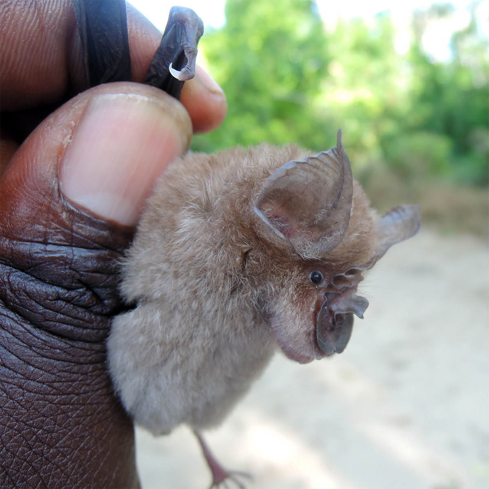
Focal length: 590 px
range to the bat @ [230, 253] (inches) = 3.2
estimated 3D distance, the surface at [58, 356] to the bat @ [230, 253] (inches) = 1.2
distance between the surface at [301, 331] and the surface at [155, 108] (inches) = 1.6
